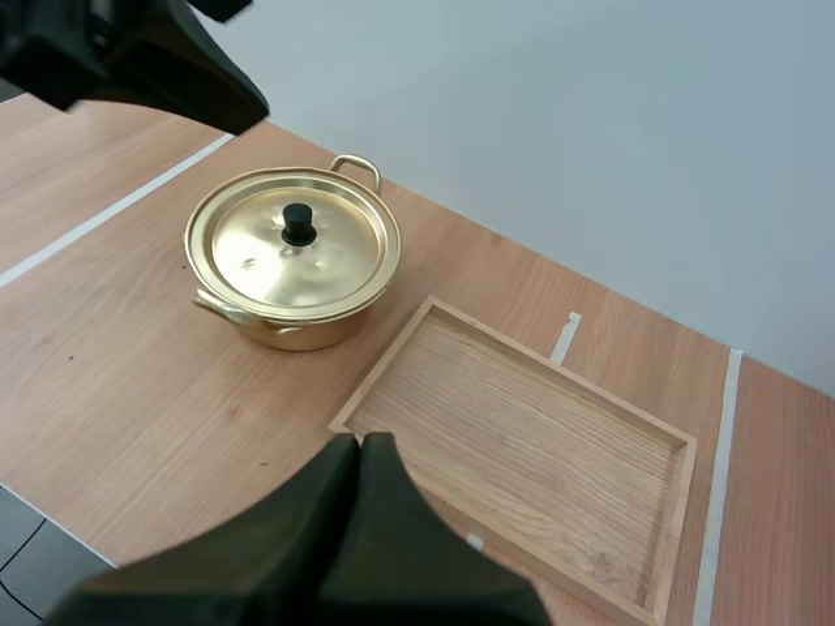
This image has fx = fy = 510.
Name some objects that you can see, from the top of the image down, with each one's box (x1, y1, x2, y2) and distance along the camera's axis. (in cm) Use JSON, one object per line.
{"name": "gold pot with lid", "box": [184, 155, 402, 351], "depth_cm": 39.7}
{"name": "wooden tray", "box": [330, 299, 695, 626], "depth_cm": 39.4}

